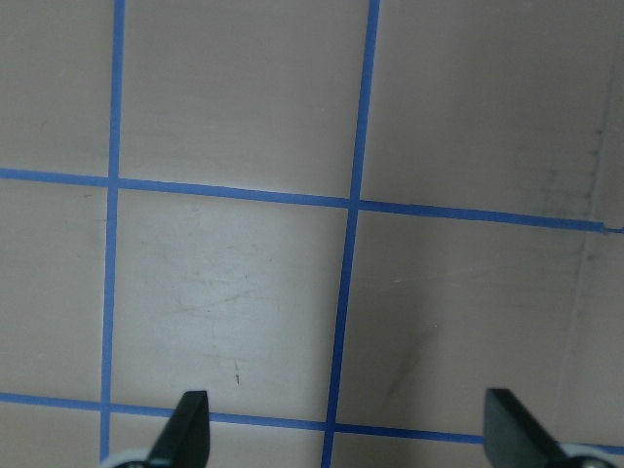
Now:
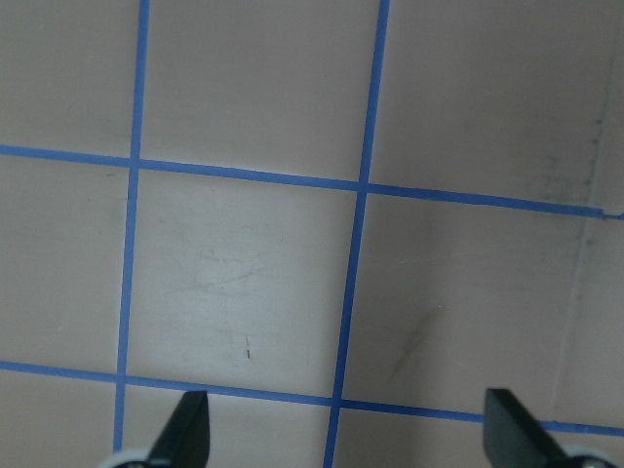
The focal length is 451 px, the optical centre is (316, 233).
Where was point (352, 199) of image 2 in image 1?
[343, 216]
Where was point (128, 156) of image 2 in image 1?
[106, 175]
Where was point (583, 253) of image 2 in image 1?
[584, 268]
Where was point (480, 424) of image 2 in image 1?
[479, 442]
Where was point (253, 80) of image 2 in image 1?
[236, 93]
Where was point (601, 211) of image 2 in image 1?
[602, 225]
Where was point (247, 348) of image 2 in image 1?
[236, 373]
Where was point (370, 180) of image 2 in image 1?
[362, 197]
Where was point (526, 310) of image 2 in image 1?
[525, 328]
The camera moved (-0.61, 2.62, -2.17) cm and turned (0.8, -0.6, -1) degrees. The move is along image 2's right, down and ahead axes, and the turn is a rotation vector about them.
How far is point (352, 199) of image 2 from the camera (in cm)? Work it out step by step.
Same point in image 1: (343, 216)
Lens distortion: small
Corrected for the turn = (343, 216) rotated by (-0.8, 0.6, 1) degrees = (348, 223)
Shift in y = 223 - 199 = 24 px
Pixels from centre = 223 - 233 = -10 px
Depth = (focal length * move down - pixels from centre * move ahead) / shift = (451 * 2.62 - (-10) * (-2.17)) / 24 = (1181.62 - 21.7) / 24 = 1159.92 / 24 = 48.3 cm
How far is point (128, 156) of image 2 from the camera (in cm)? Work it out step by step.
Same point in image 1: (106, 175)
Lens distortion: small
Corrected for the turn = (106, 175) rotated by (-0.8, 0.6, 1) degrees = (113, 178)
Shift in y = 178 - 156 = 22 px
Pixels from centre = 178 - 233 = -55 px
Depth = (focal length * move down - pixels from centre * move ahead) / shift = (451 * 2.62 - (-55) * (-2.17)) / 22 = (1181.62 - 119.35) / 22 = 1062.27 / 22 = 48.3 cm
